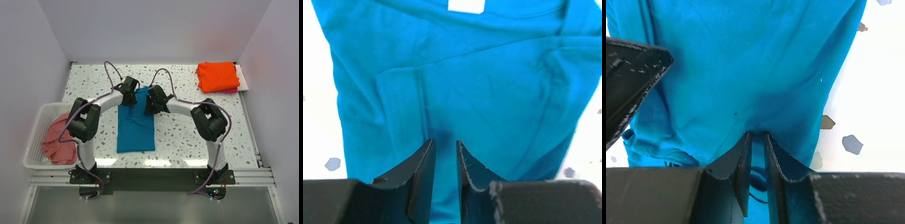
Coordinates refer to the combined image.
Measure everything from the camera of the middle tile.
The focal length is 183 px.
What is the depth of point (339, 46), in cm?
13.8
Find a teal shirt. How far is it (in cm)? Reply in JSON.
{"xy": [489, 84], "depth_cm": 16.1}
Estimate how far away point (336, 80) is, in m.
0.146
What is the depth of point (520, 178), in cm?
18.8
